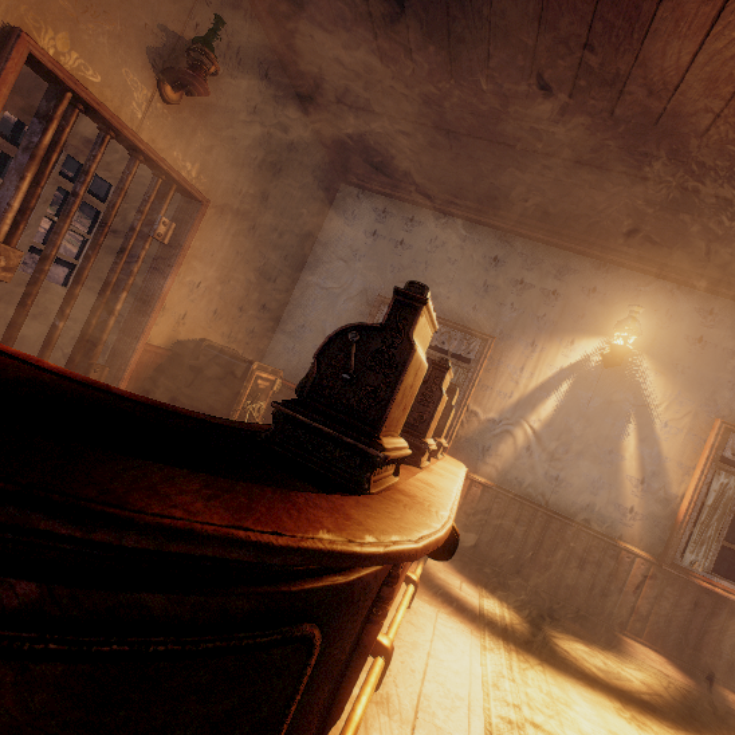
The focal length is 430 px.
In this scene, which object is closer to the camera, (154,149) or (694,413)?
(154,149)

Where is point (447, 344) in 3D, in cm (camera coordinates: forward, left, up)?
(521, -98, 28)

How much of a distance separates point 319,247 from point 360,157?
1.23m

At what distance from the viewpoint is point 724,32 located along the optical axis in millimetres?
2483

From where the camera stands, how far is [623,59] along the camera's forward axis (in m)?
2.89

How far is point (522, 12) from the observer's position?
9.49 ft

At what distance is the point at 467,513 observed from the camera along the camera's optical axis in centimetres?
486

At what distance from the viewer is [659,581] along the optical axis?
14.1ft

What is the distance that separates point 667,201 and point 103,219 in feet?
15.6

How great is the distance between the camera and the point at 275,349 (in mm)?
5829

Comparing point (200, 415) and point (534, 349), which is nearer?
point (200, 415)

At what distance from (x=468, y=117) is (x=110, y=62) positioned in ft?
9.38

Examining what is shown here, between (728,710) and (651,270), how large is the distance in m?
4.17

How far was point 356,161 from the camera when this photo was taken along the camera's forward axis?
18.7 feet

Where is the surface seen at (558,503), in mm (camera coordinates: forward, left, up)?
(4683, -2130, -1521)

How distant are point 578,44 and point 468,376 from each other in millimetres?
3157

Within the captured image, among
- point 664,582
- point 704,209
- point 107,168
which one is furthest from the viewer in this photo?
point 107,168

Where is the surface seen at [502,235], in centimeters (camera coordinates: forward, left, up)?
(534, -168, 163)

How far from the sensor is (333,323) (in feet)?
18.7

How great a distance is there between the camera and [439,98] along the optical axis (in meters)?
3.96

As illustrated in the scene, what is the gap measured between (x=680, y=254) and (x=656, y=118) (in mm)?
1955

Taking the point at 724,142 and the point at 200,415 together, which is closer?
the point at 200,415

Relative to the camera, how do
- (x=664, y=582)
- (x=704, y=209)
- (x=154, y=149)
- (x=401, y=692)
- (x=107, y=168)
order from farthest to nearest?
(x=107, y=168) → (x=664, y=582) → (x=704, y=209) → (x=154, y=149) → (x=401, y=692)
